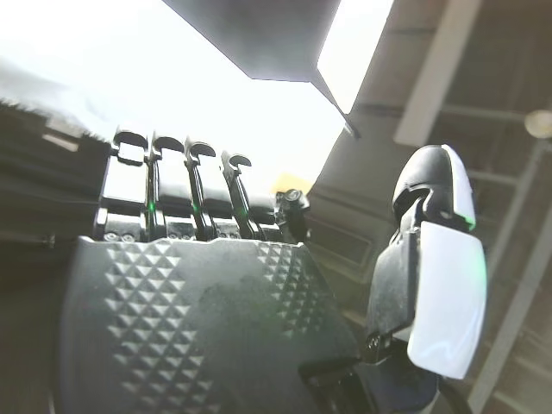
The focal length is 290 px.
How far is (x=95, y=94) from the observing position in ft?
1.222

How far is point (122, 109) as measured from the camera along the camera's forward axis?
0.402m

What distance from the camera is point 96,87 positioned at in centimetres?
36.9

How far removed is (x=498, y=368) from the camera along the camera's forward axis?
6.177ft

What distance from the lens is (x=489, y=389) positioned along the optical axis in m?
1.878

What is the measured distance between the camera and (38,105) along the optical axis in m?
0.330

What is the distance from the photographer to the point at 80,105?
1.198 ft
